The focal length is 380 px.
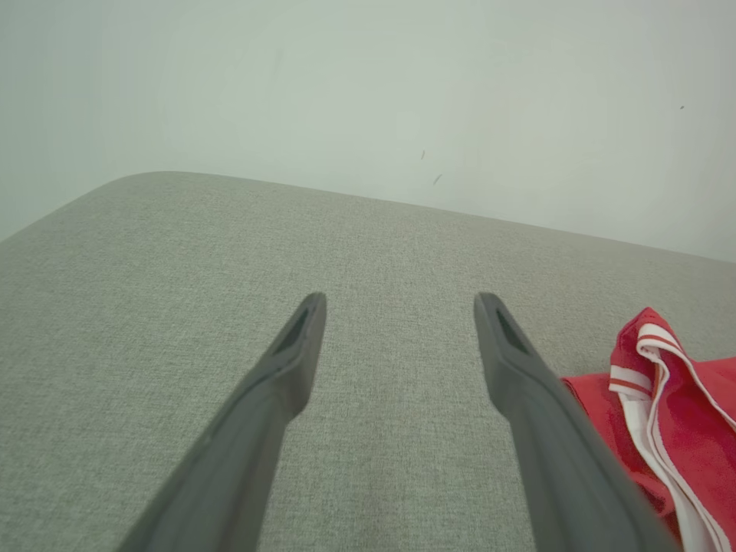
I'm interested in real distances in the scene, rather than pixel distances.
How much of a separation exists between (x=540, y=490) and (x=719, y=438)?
0.236 metres

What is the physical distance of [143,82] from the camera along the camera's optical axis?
0.529 meters

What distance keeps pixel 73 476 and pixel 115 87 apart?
1.808 feet

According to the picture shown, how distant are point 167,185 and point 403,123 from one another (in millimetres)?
334

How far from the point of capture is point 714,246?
0.666 m

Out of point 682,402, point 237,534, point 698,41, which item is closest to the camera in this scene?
point 237,534

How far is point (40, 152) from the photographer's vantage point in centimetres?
57.5

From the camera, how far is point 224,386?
0.211m

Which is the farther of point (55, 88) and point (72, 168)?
point (72, 168)

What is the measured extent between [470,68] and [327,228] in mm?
347

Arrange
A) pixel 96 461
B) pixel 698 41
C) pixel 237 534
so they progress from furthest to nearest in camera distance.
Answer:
1. pixel 698 41
2. pixel 96 461
3. pixel 237 534

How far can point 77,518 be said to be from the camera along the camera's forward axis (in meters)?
0.155

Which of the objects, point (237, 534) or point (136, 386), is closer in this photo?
point (237, 534)

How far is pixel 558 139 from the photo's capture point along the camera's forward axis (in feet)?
1.862

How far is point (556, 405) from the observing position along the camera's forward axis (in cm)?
6.3

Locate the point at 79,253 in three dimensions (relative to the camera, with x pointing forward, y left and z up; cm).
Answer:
(29.4, 22.2, 1.7)

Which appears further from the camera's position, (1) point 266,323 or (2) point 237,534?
(1) point 266,323

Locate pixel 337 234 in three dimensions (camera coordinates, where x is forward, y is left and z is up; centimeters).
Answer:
(36.4, 2.8, 4.1)

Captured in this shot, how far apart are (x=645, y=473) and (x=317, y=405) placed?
184mm

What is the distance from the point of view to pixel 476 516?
0.174 metres

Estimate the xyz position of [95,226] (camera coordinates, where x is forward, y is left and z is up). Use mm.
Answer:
(331, 235, 43)

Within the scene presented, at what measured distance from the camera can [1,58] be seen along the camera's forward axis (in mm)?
509

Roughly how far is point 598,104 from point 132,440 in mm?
688
